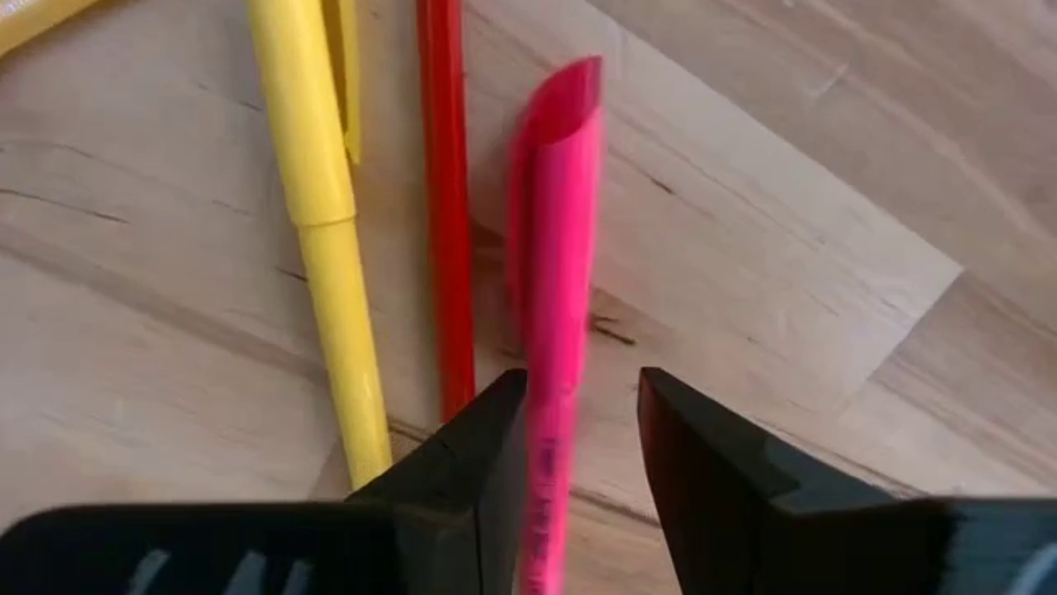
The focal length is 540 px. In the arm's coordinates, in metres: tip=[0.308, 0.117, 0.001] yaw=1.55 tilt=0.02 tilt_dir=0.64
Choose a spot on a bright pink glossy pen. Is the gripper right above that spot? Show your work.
Bright pink glossy pen: pixel (557, 250)
Where the gripper would land: (587, 376)
Error right in the image ~ -0.007 m
Error up in the image ~ 0.029 m
Image right, in the arm's axes = (cos(yaw), sin(yaw)) = (cos(1.55), sin(1.55)) = (0.021, 1.000)
Image up, in the arm's axes = (-sin(yaw), cos(yaw)) = (-1.000, 0.021)
Move = error right * image right + error up * image up = -0.007 * (0.021, 1.000) + 0.029 * (-1.000, 0.021) = (-0.029, -0.006) m
Target = tip + move = (0.308, 0.117) + (-0.029, -0.006) = (0.279, 0.111) m
Distance to move = sqrt((-0.029)**2 + (-0.006)**2) = 0.030 m
Lined up (within 0.02 m)? 0.030 >= 0.02, so no
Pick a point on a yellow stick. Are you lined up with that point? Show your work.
Yellow stick: pixel (322, 215)
Where the gripper would land: (587, 376)
Error right in the image ~ -0.049 m
Error up in the image ~ 0.036 m
Image right, in the arm's axes = (cos(yaw), sin(yaw)) = (cos(1.55), sin(1.55)) = (0.021, 1.000)
Image up, in the arm's axes = (-sin(yaw), cos(yaw)) = (-1.000, 0.021)
Move = error right * image right + error up * image up = -0.049 * (0.021, 1.000) + 0.036 * (-1.000, 0.021) = (-0.037, -0.048) m
Target = tip + move = (0.308, 0.117) + (-0.037, -0.048) = (0.271, 0.069) m
Distance to move = sqrt((-0.037)**2 + (-0.048)**2) = 0.061 m
Lined up (within 0.02 m)? 0.061 >= 0.02, so no
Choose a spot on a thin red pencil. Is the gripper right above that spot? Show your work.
Thin red pencil: pixel (443, 197)
Where the gripper would land: (587, 376)
Error right in the image ~ -0.029 m
Error up in the image ~ 0.037 m
Image right, in the arm's axes = (cos(yaw), sin(yaw)) = (cos(1.55), sin(1.55)) = (0.021, 1.000)
Image up, in the arm's axes = (-sin(yaw), cos(yaw)) = (-1.000, 0.021)
Move = error right * image right + error up * image up = -0.029 * (0.021, 1.000) + 0.037 * (-1.000, 0.021) = (-0.038, -0.028) m
Target = tip + move = (0.308, 0.117) + (-0.038, -0.028) = (0.270, 0.089) m
Distance to move = sqrt((-0.038)**2 + (-0.028)**2) = 0.047 m
Lined up (within 0.02 m)? 0.047 >= 0.02, so no
